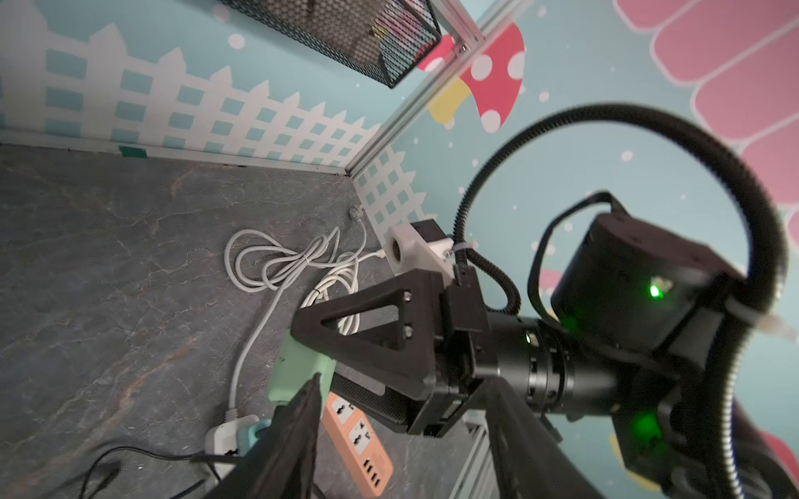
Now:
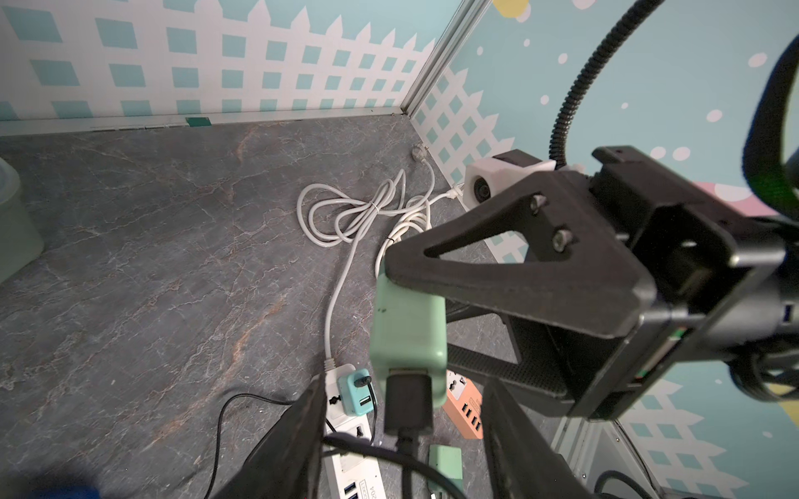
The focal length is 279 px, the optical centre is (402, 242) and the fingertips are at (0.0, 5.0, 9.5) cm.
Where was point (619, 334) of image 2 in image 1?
[421, 399]
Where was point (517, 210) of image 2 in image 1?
[395, 297]
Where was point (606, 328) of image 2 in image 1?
[414, 395]
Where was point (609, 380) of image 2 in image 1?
[425, 418]
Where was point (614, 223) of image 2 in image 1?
[437, 328]
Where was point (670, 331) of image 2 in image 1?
[452, 399]
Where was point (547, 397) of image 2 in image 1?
[391, 422]
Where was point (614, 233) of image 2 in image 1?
[435, 335]
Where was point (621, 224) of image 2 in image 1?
[442, 329]
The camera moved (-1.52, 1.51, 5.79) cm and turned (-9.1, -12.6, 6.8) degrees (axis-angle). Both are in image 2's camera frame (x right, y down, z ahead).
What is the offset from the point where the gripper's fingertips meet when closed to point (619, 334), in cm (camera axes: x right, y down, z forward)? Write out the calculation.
Same point in image 1: (421, 399)
Lens distortion: small
Corrected for the turn = (421, 399) rotated by (9.1, 12.6, -6.8) degrees = (497, 344)
Parallax in x = 497 - 619 = -122 px
Pixels from centre = 497 - 402 = 95 px
Depth = (focal length * move right - pixels from centre * move ahead) / parallax = (279 * (-1.52) - 95 * 5.79) / (-122) = (-424.08 - 550.05) / (-122) = -974.13 / (-122) = 8.0 cm
Right of the camera = (x - centre x) * depth / focal length = (619 - 402) * 8.0 / 279 = 6.2 cm
Down from the camera = (y - centre y) * depth / focal length = (334 - 242) * 8.0 / 279 = 2.6 cm
From the fingertips = (right, down, depth) - fingertips = (6.2, 2.6, 8.0) - (0.0, 5.0, 9.5) = (6.2, -2.4, -1.5) cm
Would closing now pinch that exact spot? no
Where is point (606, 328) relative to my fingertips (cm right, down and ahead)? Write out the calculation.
Same point in image 1: (414, 395)
Lens distortion: small
Corrected for the turn = (414, 395) rotated by (9.1, 12.6, -6.8) degrees = (489, 340)
Parallax in x = 489 - 606 = -117 px
Pixels from centre = 489 - 402 = 87 px
Depth = (focal length * move right - pixels from centre * move ahead) / parallax = (279 * (-1.52) - 87 * 5.79) / (-117) = (-424.08 - 503.73) / (-117) = -927.81 / (-117) = 7.9 cm
Right of the camera = (x - centre x) * depth / focal length = (606 - 402) * 7.9 / 279 = 5.8 cm
Down from the camera = (y - centre y) * depth / focal length = (328 - 242) * 7.9 / 279 = 2.4 cm
From the fingertips = (right, down, depth) - fingertips = (5.8, 2.4, 7.9) - (0.0, 5.0, 9.5) = (5.8, -2.6, -1.6) cm
Would closing now pinch that exact spot? no
